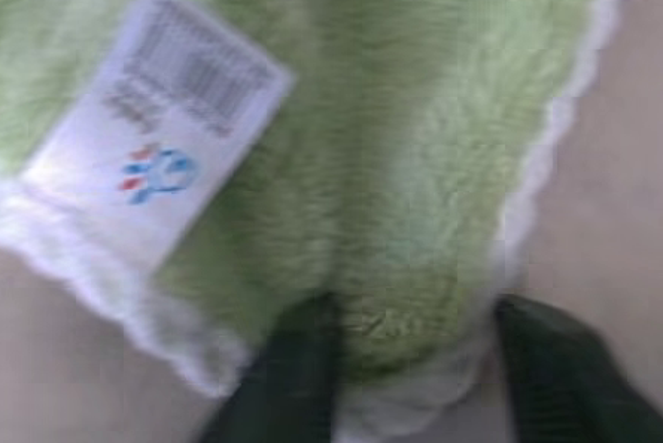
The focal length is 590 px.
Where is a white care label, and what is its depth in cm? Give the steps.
Location: (185, 93)
Endpoints: (87, 224), (226, 24)
Size in the image = sqrt((226 - 87)^2 + (224 - 24)^2) = 244 px
Real size ≈ 3.7 cm
Distance from the camera = focal length * real size / size in the image = 590 * 3.7 / 244 = 8.9 cm
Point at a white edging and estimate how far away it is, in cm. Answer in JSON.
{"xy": [164, 327], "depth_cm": 9.5}
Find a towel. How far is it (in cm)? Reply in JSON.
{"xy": [440, 33], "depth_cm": 9.7}
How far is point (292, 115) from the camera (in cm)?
9.0
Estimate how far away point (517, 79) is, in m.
0.100
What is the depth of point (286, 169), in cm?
9.1
